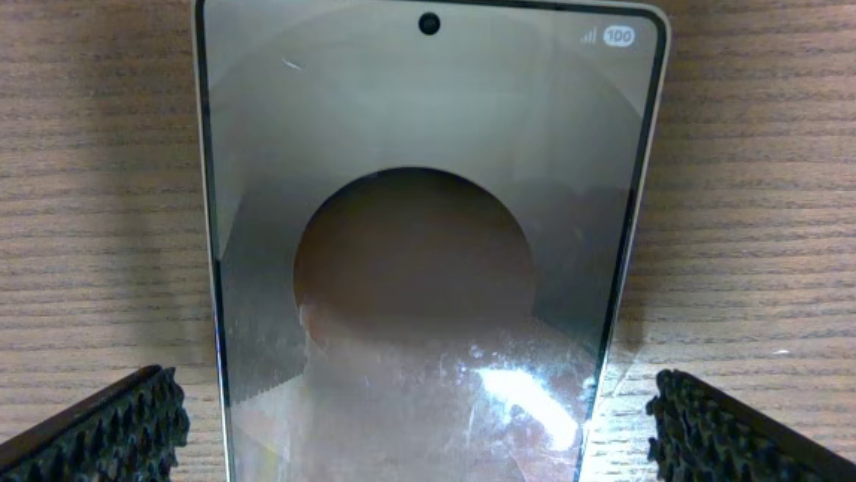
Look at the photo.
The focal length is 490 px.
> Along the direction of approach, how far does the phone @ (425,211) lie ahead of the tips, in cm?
1.0
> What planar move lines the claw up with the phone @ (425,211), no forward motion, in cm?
right: 0.0, up: 3.6
